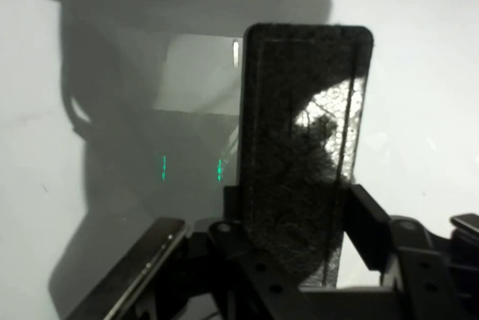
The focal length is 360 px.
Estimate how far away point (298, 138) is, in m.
0.149
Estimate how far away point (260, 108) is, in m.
0.147
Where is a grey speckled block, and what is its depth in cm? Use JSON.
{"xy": [305, 68], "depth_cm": 14.2}
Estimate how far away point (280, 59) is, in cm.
14.2
